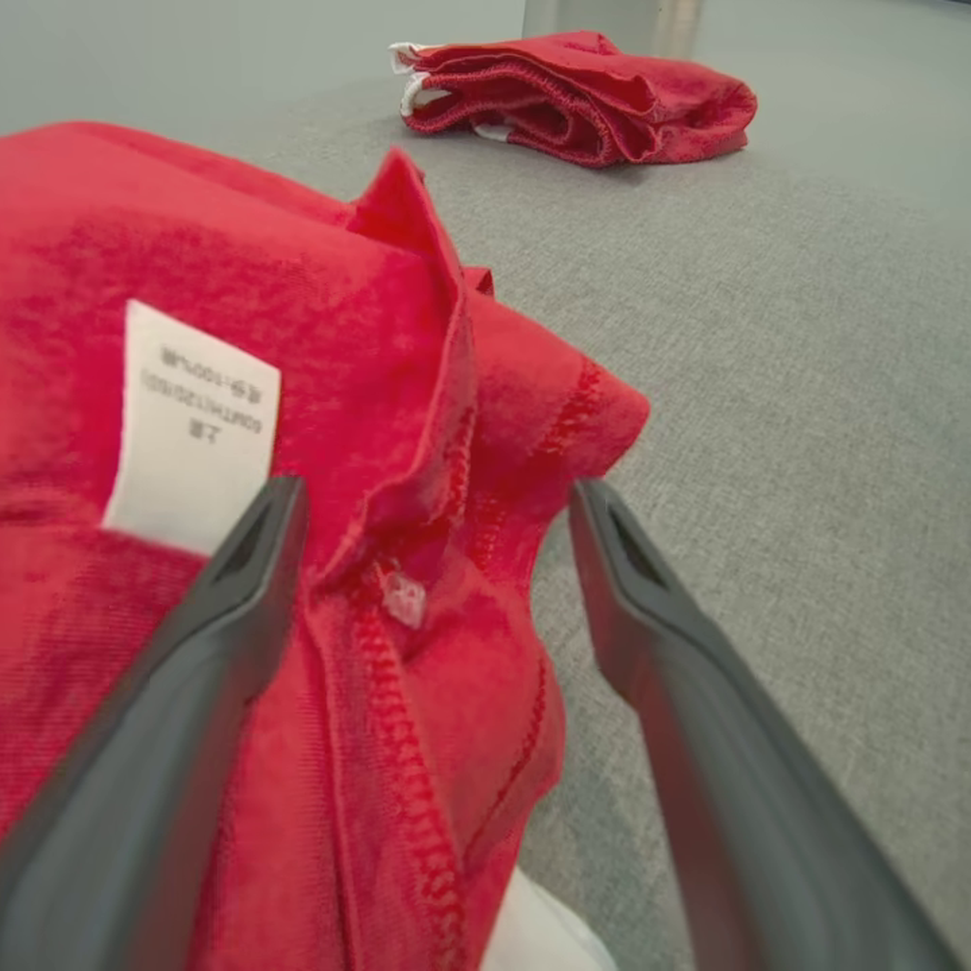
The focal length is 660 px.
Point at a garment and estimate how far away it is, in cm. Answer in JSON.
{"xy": [576, 99], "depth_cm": 32.0}
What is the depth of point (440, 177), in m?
0.320
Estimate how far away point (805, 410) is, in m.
0.213
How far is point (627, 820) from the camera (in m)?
0.121
